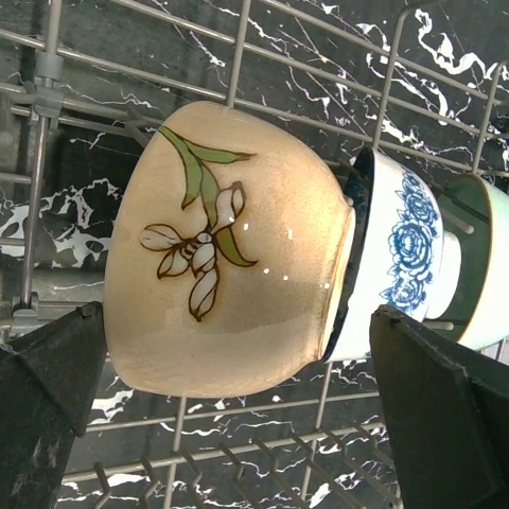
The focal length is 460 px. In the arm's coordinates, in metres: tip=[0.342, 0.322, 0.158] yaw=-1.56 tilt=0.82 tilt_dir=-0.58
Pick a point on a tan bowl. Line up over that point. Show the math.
Tan bowl: at (230, 249)
Spot straight below the gripper: (237, 313)
Gap right in the picture ≈ -0.005 m
Gap up in the picture ≈ 0.022 m
Picture right, in the arm's axes = (cos(yaw), sin(yaw)) = (cos(-1.56), sin(-1.56)) = (0.011, -1.000)
Picture up, in the arm's axes = (-sin(yaw), cos(yaw)) = (1.000, 0.011)
Move = gap right × picture right + gap up × picture up = -0.005 × (0.011, -1.000) + 0.022 × (1.000, 0.011) = (0.022, 0.005) m
Target = tip + move = (0.342, 0.322) + (0.022, 0.005) = (0.364, 0.327) m
Distance to move = √(0.022² + 0.005²) = 0.023 m
Already lined up (within 0.02 m)? 0.023 ≥ 0.02, so no
